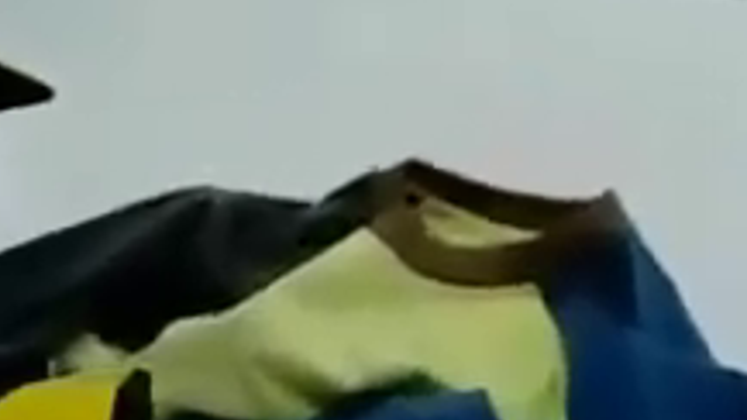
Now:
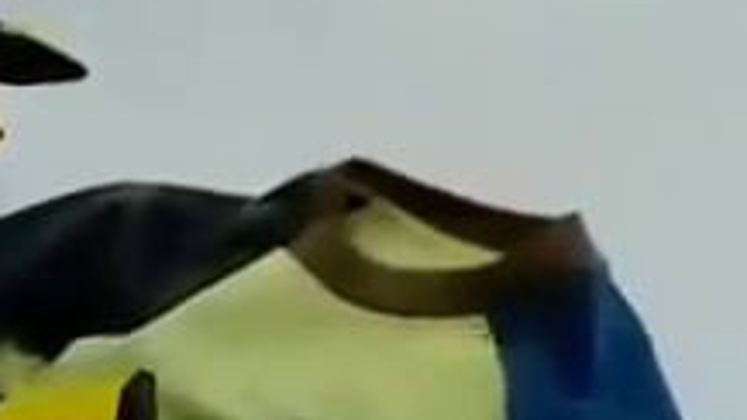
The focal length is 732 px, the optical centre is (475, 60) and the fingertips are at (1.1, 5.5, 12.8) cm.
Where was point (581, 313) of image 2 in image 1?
[622, 269]
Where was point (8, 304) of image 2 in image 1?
[92, 296]
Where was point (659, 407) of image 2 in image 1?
[691, 340]
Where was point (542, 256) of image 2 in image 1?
[581, 227]
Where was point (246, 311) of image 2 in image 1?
[339, 284]
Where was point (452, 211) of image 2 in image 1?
[495, 202]
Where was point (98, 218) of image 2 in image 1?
[179, 218]
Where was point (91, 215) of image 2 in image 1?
[172, 215]
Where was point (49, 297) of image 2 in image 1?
[135, 288]
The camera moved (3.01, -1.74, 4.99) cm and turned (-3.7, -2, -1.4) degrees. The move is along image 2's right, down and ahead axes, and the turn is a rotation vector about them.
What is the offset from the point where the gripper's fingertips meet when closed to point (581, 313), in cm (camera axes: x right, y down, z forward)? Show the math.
In image 1: (622, 269)
Lens distortion: small
With the camera's turn undone = (622, 269) rotated by (3.7, 2, 1.4) degrees = (642, 224)
Shift in y = 224 − 313 = -89 px
Pixels from centre = 224 − 60 = 164 px
Depth = (focal length × move down − pixels from centre × move ahead) / shift = (732 × (-1.74) − 164 × 4.99) / (-89) = (-1273.68 − 818.36) / (-89) = -2092.04 / (-89) = 23.5 cm
Right of the camera ≈ 3.6 cm
Down from the camera ≈ 8.6 cm
From the fingertips = (right, down, depth) − fingertips = (3.6, 8.6, 23.5) − (1.1, 5.5, 12.8) = (2.5, 3.1, 10.7) cm
Is that point where the fingertips would close? no
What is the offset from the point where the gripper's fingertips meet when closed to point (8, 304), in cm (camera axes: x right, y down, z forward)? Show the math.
In image 1: (92, 296)
Lens distortion: too large to triangulate
Depth ≈ 24.6 cm
Right of the camera ≈ -19.4 cm
Down from the camera ≈ 10.2 cm
From the fingertips = (right, down, depth) − fingertips = (-19.4, 10.2, 24.6) − (1.1, 5.5, 12.8) = (-20.5, 4.7, 11.8) cm
Is that point where the fingertips would close? no
